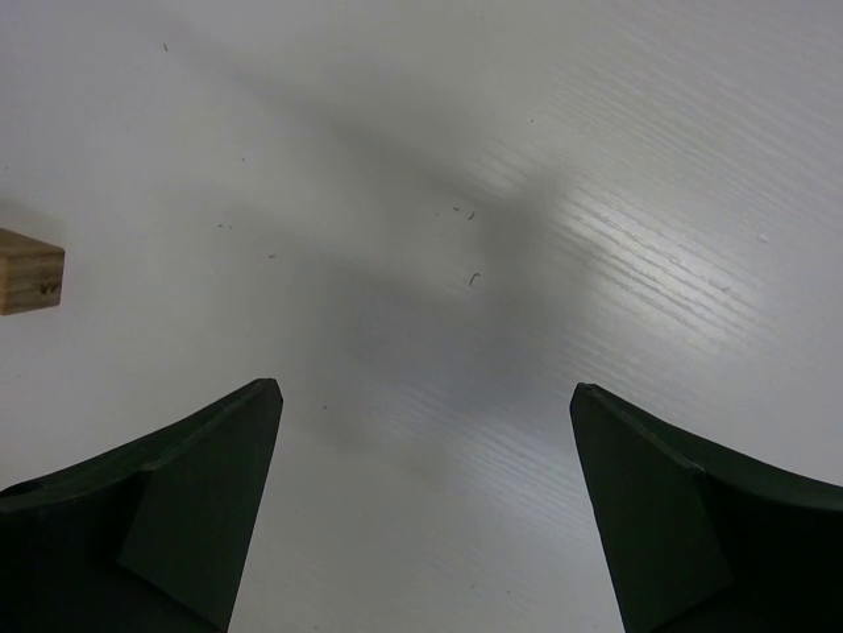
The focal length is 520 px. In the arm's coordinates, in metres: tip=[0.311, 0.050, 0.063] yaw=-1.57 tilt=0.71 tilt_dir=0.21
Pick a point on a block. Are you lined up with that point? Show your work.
Block: pixel (30, 263)
Going straight down, the gripper lands at: (455, 343)
Error right in the picture ≈ -0.195 m
Error up in the picture ≈ 0.035 m
Picture right, in the arm's axes = (cos(yaw), sin(yaw)) = (cos(-1.57), sin(-1.57)) = (0.001, -1.000)
Picture up, in the arm's axes = (-sin(yaw), cos(yaw)) = (1.000, 0.001)
Move = error right · picture right + error up · picture up = -0.195 · (0.001, -1.000) + 0.035 · (1.000, 0.001) = (0.035, 0.195) m
New position = tip + move = (0.311, 0.050) + (0.035, 0.195) = (0.346, 0.245) m
Distance to move = √(0.035² + 0.195²) = 0.198 m
Lined up (within 0.02 m)? 0.198 ≥ 0.02, so no
